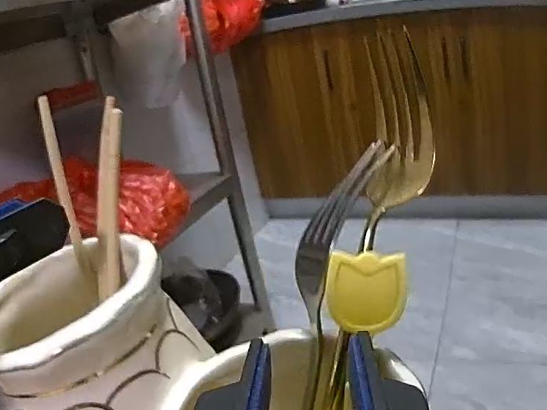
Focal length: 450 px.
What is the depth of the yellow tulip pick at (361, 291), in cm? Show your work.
Physical size ≈ 2.4 cm
Endpoints: (325, 289), (406, 295)
Size in pixels = √((406 − 325)² + (295 − 289)²) = 81 px
Depth = focal length × physical size ÷ size in pixels = 450 × 2.4 ÷ 81 = 13.3 cm
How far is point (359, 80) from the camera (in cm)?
145.2
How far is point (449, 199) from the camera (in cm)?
154.8
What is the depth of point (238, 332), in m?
1.027
